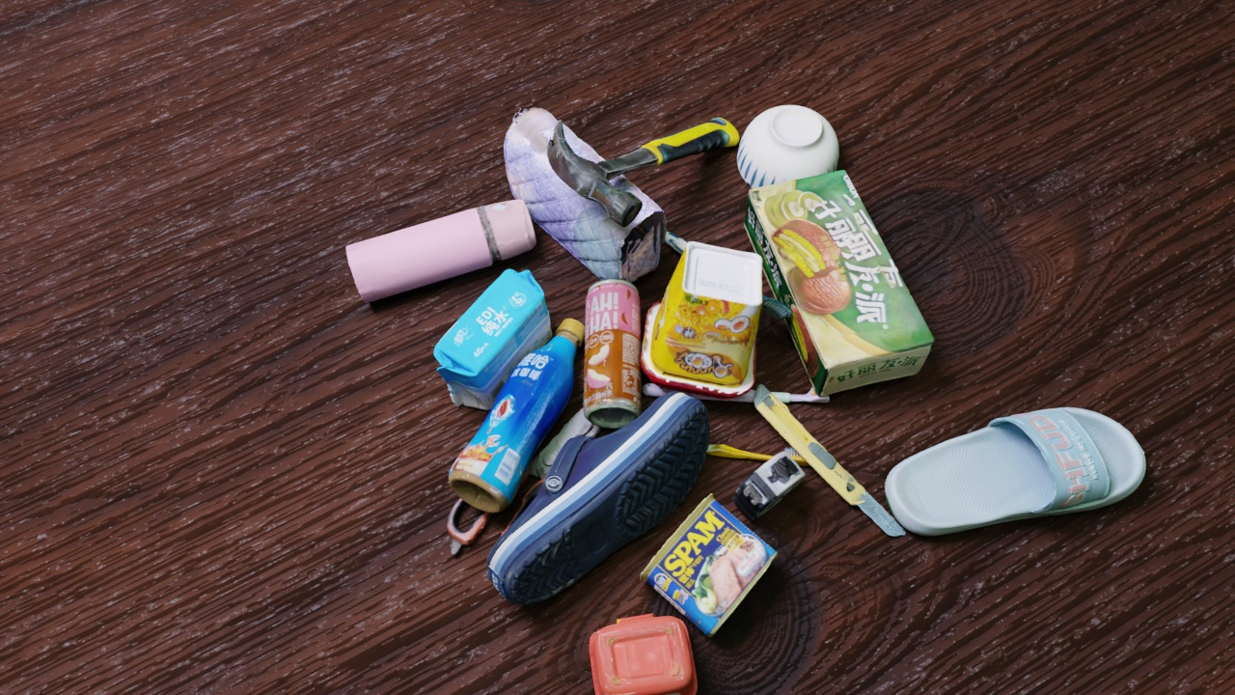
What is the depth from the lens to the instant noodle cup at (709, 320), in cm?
86.9
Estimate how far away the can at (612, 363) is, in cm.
90.0
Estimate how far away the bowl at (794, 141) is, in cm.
101.5
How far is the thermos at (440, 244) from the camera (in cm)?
97.4
